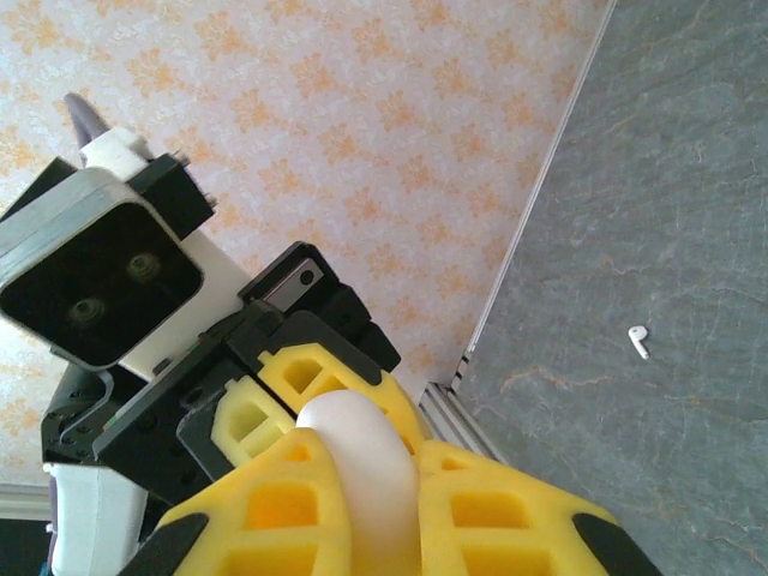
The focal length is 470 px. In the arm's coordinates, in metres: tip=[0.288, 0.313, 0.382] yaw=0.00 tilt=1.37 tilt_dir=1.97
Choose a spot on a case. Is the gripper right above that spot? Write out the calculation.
Case: at (354, 462)
Spot straight below the gripper: (390, 460)
Gap right in the picture ≈ 0.009 m (as if seen from straight overhead; perspective puts the point's pixel left of the landing spot)
Gap up in the picture ≈ -0.004 m
Picture right, in the arm's axes = (cos(yaw), sin(yaw)) = (cos(0.00), sin(0.00)) = (1.000, 0.000)
Picture up, in the arm's axes = (-sin(yaw), cos(yaw)) = (0.000, 1.000)
Move = gap right · picture right + gap up · picture up = 0.009 · (1.000, 0.000) + (-0.004) · (0.000, 1.000) = (0.009, -0.004) m
Goal = tip + move = (0.288, 0.313) + (0.009, -0.004) = (0.297, 0.309) m
Length of the move = √(0.009² + (-0.004)²) = 0.010 m
Lined up (within 0.02 m)? 0.010 < 0.02, so yes
